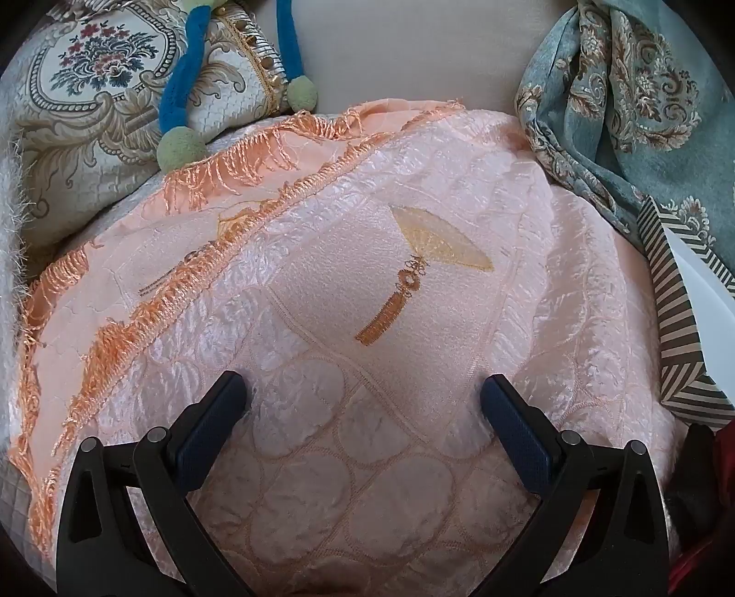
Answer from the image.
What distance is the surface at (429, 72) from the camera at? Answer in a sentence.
From the lens, the surface at (429, 72) is about 32.1 cm away.
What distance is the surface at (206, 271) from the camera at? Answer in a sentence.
From the lens, the surface at (206, 271) is about 13.4 cm away.
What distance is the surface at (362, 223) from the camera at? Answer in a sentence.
From the lens, the surface at (362, 223) is about 16.0 cm away.
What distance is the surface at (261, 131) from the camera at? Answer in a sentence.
From the lens, the surface at (261, 131) is about 20.3 cm away.
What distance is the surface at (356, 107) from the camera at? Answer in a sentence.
From the lens, the surface at (356, 107) is about 29.3 cm away.
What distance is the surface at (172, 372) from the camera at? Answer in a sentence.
From the lens, the surface at (172, 372) is about 9.9 cm away.
